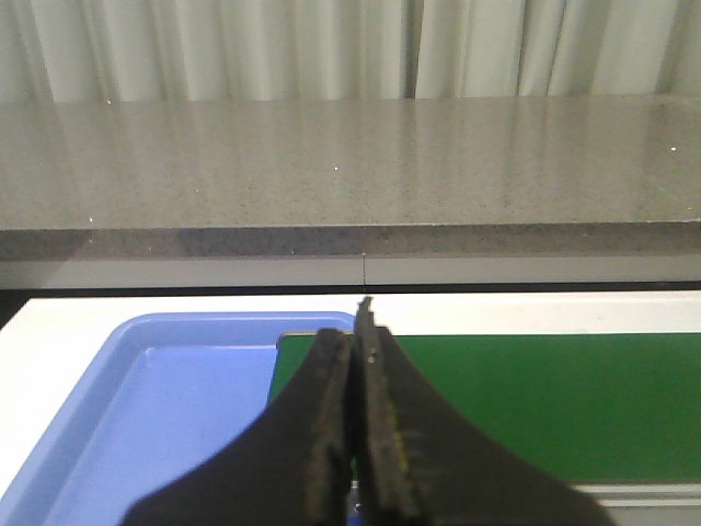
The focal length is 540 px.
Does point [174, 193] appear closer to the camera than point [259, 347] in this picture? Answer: No.
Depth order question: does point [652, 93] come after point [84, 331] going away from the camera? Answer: Yes.
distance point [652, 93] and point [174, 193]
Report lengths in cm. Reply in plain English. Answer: Somewhere around 94.1 cm.
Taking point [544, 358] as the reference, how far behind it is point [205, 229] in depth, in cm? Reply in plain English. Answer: Approximately 16.8 cm.
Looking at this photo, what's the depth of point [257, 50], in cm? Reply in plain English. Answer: Around 105.2 cm.
